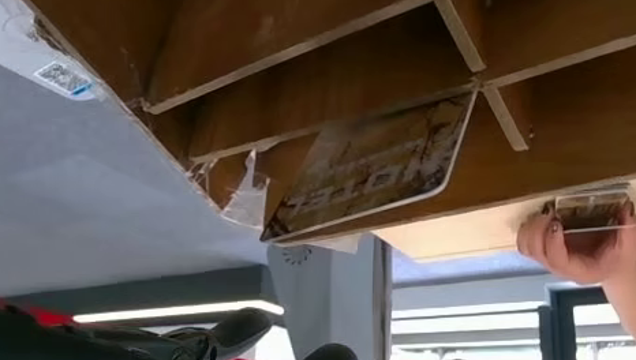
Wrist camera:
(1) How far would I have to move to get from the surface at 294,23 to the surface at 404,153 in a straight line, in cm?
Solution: The distance is about 3.9 centimetres.
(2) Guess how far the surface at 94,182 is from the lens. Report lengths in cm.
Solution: I'd say 241.3 centimetres.
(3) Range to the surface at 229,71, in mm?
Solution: 139 millimetres from the camera.
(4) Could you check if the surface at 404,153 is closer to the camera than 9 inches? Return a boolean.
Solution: true
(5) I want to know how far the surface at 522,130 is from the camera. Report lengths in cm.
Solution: 12.6 centimetres.
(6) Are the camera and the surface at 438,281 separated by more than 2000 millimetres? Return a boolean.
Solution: true
